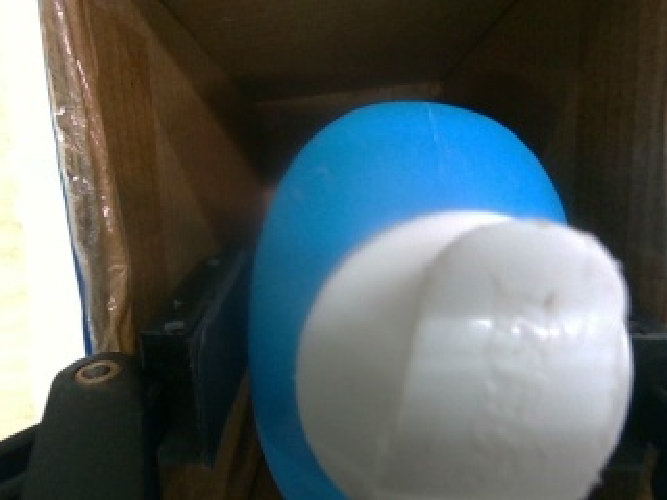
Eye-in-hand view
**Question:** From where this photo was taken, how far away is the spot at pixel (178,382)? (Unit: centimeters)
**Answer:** 6.5 cm

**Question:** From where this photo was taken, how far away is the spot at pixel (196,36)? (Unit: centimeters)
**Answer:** 10.7 cm

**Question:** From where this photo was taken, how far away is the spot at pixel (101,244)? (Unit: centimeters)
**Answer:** 6.7 cm

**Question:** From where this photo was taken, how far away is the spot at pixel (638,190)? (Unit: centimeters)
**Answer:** 7.8 cm

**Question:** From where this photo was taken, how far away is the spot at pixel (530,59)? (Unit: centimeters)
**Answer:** 10.0 cm

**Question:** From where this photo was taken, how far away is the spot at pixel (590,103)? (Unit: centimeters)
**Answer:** 9.0 cm

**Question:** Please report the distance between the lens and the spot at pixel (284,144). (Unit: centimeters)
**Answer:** 22.7 cm

